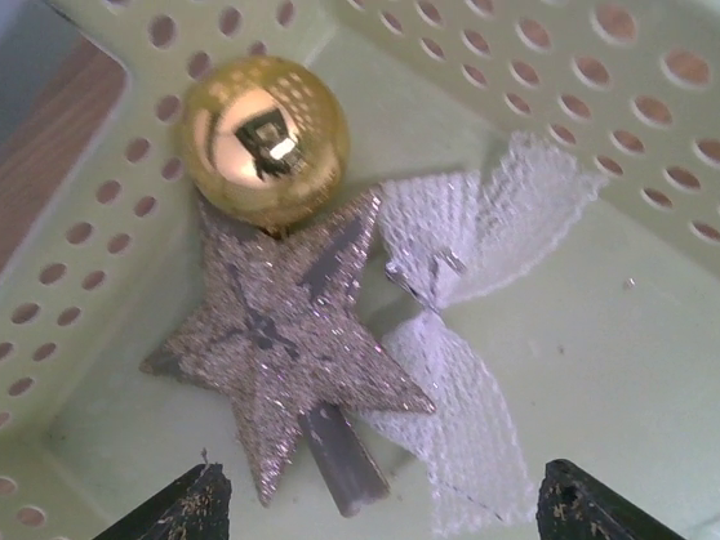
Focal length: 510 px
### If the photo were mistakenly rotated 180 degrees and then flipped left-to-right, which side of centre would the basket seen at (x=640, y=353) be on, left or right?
right

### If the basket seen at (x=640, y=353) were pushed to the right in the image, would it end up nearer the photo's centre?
no

